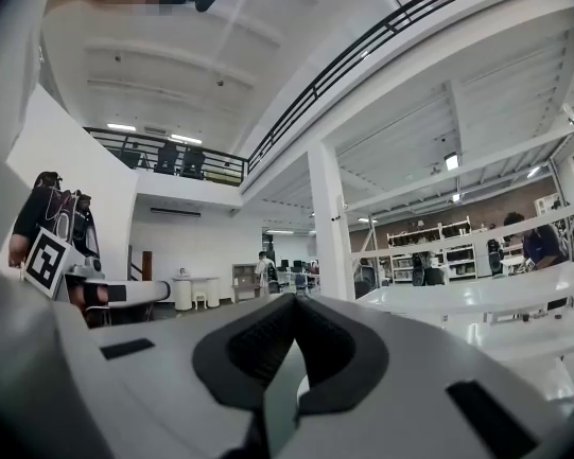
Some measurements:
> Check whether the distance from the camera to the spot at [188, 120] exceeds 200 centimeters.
yes
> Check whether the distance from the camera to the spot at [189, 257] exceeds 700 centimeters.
no
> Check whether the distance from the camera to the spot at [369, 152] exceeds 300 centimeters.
no
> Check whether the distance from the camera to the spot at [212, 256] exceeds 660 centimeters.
no
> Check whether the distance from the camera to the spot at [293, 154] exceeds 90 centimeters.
yes
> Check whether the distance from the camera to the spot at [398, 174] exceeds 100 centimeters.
yes
